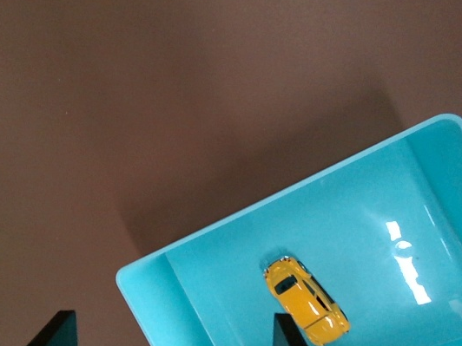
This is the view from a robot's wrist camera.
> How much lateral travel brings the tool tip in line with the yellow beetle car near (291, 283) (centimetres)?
Right by 11.0 centimetres
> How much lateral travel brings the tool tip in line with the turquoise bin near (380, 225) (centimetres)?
Right by 20.2 centimetres
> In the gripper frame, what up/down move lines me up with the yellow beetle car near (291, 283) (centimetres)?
Down by 5.4 centimetres
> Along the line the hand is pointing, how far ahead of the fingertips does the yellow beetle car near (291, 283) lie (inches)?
Approximately 7.4 inches
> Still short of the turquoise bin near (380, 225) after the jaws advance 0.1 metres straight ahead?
Yes
